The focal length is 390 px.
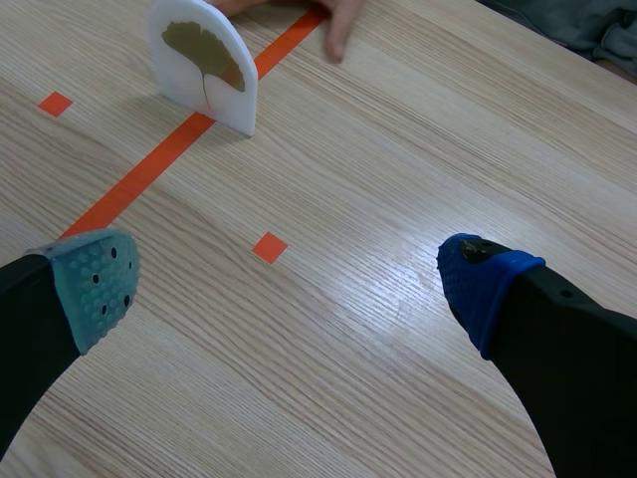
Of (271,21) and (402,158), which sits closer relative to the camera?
(402,158)

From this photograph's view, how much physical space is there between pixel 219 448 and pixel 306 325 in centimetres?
9.6

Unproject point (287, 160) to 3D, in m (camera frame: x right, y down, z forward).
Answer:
(-0.032, -0.066, 0.337)

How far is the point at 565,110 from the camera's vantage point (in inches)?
16.01

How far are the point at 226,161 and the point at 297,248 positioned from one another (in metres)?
0.10

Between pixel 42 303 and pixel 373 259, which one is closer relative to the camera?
pixel 42 303

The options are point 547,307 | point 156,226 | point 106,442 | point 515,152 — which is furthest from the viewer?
point 515,152

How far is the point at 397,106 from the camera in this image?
1.244 feet

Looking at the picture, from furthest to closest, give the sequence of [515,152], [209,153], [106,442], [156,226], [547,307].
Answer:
[515,152] → [209,153] → [156,226] → [106,442] → [547,307]

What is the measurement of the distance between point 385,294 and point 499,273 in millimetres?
216

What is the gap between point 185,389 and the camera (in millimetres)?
255

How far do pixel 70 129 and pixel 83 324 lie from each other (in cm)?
29.5

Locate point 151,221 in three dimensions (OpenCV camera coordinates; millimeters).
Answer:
(-133, -12, 298)

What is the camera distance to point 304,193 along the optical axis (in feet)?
1.07

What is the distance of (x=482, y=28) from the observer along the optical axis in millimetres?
439

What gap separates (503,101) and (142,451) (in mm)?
436

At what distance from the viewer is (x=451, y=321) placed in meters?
0.30

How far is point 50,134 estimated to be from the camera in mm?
314

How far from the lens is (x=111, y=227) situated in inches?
11.47

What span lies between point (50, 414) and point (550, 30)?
0.61 m

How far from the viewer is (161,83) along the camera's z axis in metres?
0.32

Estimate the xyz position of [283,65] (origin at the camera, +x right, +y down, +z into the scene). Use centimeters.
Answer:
(-4.1, -16.8, 38.0)
